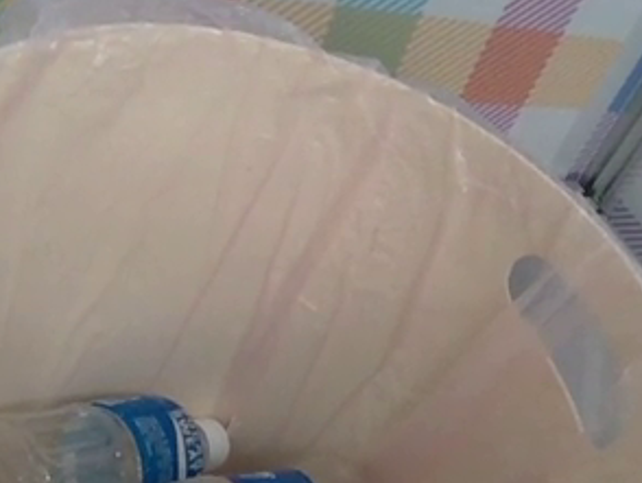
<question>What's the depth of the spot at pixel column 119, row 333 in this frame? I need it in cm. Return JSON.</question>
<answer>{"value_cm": 42.9}</answer>
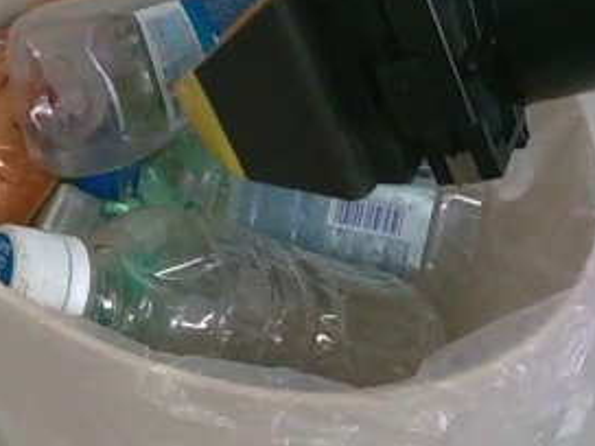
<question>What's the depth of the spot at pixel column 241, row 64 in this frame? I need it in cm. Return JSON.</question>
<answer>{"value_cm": 22.3}</answer>
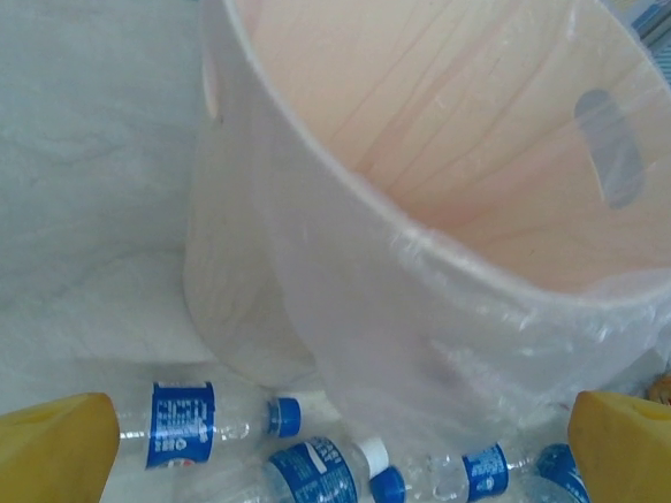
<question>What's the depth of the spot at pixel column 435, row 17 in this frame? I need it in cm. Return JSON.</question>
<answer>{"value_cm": 32.5}</answer>
